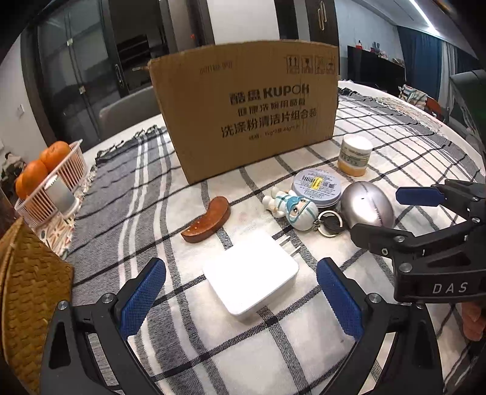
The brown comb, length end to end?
5.2 cm
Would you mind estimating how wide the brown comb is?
1.9 cm
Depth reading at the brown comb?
17.3 cm
